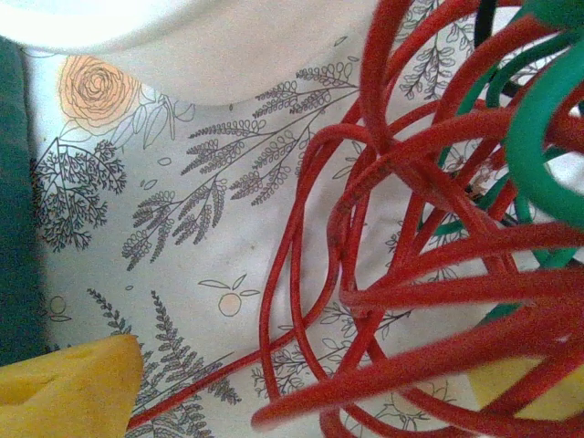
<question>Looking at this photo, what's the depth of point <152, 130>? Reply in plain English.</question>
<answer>The depth is 13.4cm.</answer>
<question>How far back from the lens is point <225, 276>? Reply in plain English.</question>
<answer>It's 12.3cm away.</answer>
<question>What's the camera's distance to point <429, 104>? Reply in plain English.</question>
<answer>Close to 11.0cm.</answer>
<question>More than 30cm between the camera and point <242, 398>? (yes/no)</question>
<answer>no</answer>
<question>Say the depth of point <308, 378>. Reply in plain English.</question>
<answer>About 11.5cm.</answer>
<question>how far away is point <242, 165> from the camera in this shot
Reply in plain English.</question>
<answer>Roughly 12.5cm from the viewpoint.</answer>
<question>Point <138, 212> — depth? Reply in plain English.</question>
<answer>I'd estimate 13.3cm.</answer>
